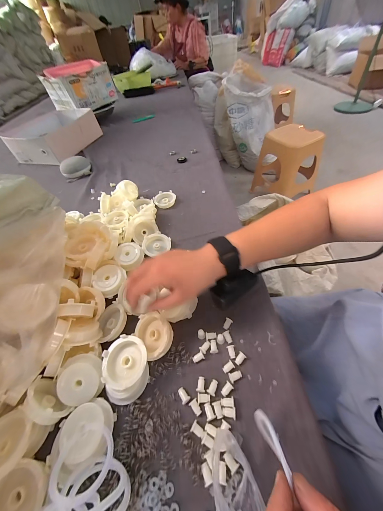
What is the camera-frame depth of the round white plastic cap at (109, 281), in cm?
35.3
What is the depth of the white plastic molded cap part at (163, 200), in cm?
53.5
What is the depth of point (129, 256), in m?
0.387
